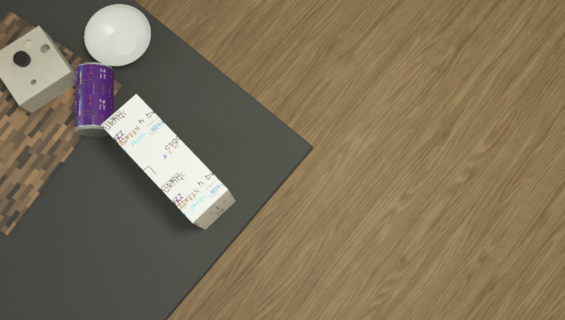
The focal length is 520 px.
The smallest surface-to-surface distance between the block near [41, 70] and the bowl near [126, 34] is 4.5 cm.
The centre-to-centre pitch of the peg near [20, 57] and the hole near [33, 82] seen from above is 4.7 cm.
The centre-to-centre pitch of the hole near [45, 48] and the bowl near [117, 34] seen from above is 12.9 cm.
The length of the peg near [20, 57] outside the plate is 1.1 cm.
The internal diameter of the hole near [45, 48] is 1.8 cm.
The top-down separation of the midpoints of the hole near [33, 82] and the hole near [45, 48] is 6.6 cm.
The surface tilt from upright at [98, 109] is 57 deg.
